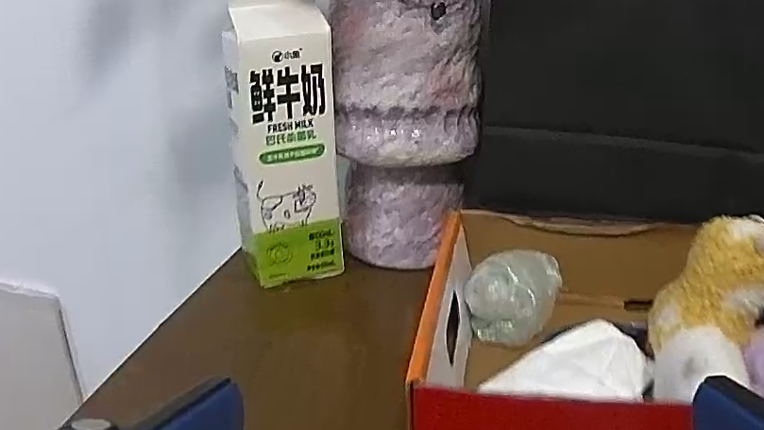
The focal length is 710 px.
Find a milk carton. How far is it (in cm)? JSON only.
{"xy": [275, 41], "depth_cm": 49.3}
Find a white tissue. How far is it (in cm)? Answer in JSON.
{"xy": [595, 361], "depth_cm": 41.2}
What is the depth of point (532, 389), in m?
0.395
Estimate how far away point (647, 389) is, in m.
0.401
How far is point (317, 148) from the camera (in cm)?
53.5
